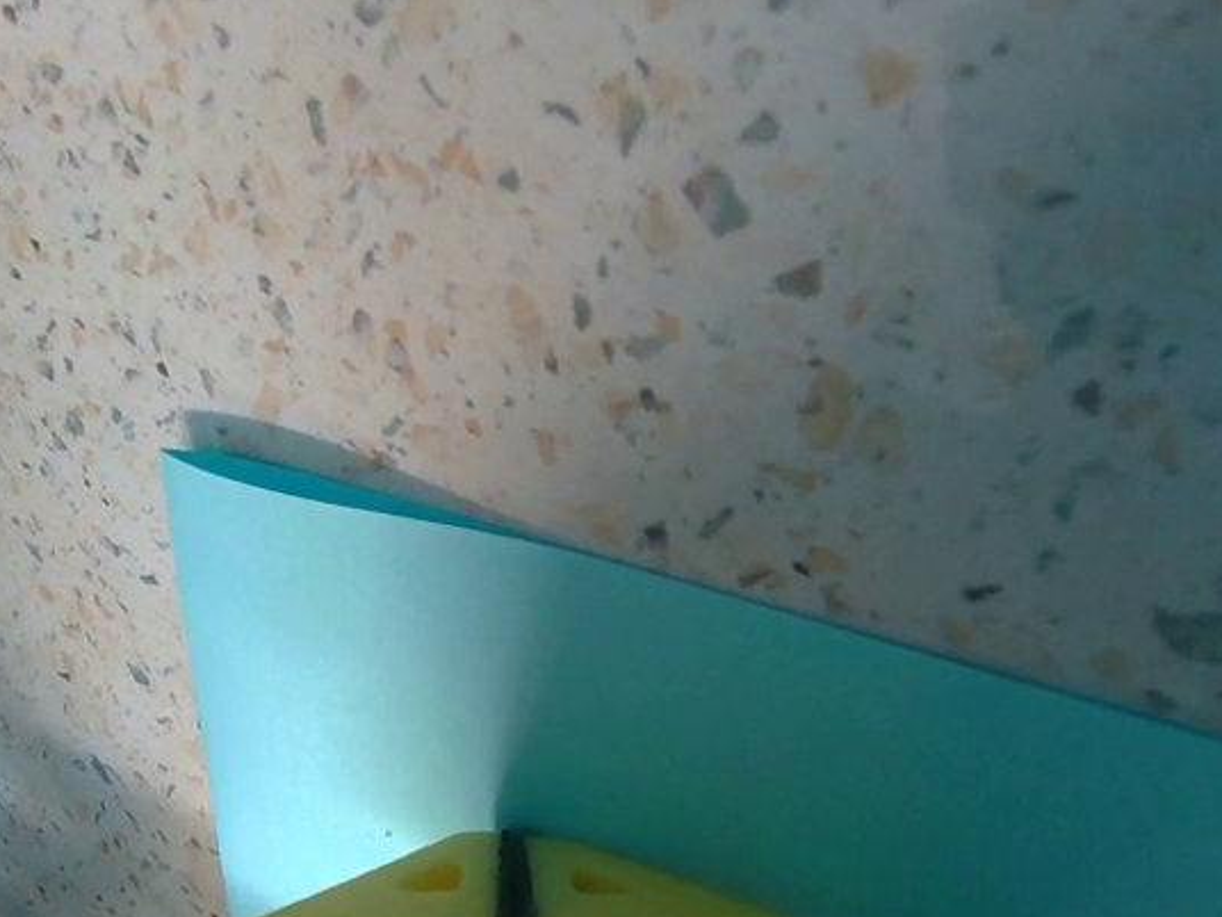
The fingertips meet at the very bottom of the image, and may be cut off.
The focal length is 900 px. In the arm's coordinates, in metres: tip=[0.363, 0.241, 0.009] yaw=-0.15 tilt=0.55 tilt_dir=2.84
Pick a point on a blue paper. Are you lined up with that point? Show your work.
Blue paper: pixel (422, 674)
Where the gripper would land: (520, 873)
Offset right in the image: about -0.009 m
Offset up in the image: about 0.023 m
Image right, in the arm's axes = (cos(yaw), sin(yaw)) = (cos(-0.15), sin(-0.15)) = (0.989, -0.149)
Image up, in the arm's axes = (-sin(yaw), cos(yaw)) = (0.149, 0.989)
Move = offset right * image right + offset up * image up = -0.009 * (0.989, -0.149) + 0.023 * (0.149, 0.989) = (-0.005, 0.024) m
Goal = tip + move = (0.363, 0.241) + (-0.005, 0.024) = (0.358, 0.265) m
Length of the move = sqrt((-0.005)^2 + 0.024^2) = 0.025 m
Lined up (within 0.02 m)? 0.025 >= 0.02, so no
